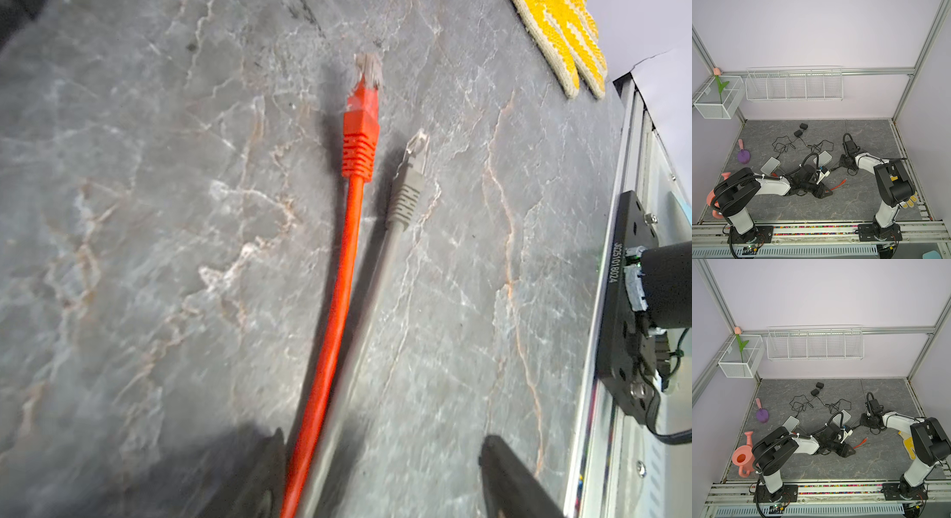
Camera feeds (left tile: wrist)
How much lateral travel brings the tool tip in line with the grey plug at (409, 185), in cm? 1.7 centimeters to the right
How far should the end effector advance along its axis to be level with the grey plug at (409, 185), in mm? 81 millimeters
